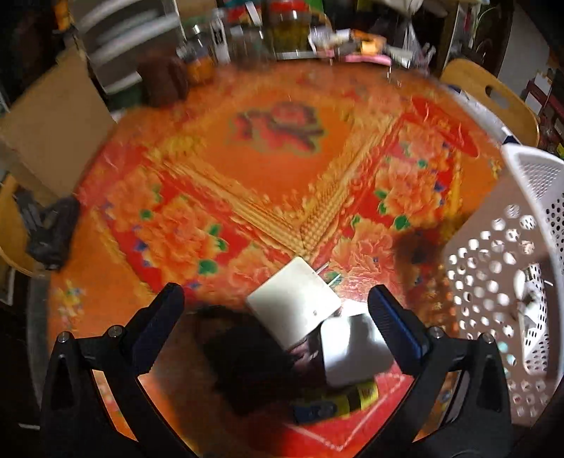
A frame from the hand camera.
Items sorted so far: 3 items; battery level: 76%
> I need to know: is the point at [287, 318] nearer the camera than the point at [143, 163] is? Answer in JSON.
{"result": true}
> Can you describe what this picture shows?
A black two-fingered gripper reaches over a table with an orange and red floral cloth, where small white, black and yellow items lie near a white basket with holes.
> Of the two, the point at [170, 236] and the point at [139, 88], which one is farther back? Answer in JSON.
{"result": "point at [139, 88]"}
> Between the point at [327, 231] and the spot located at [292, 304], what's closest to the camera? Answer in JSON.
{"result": "spot located at [292, 304]"}
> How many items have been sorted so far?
So far, 3 items have been sorted.
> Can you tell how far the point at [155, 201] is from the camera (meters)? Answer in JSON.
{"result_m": 0.224}
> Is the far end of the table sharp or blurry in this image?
Blurry
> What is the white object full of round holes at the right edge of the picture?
A perforated plastic basket
